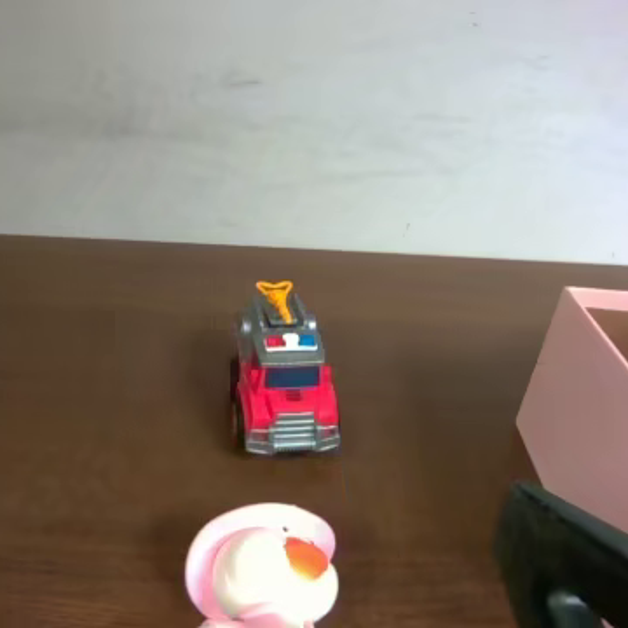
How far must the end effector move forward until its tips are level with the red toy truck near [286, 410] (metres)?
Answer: 0.205 metres ahead.
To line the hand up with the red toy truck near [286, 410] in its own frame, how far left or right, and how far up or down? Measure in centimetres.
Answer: Aligning the claw with the red toy truck near [286, 410] in the gripper frame takes 3.3 centimetres to the right and 12.5 centimetres down.
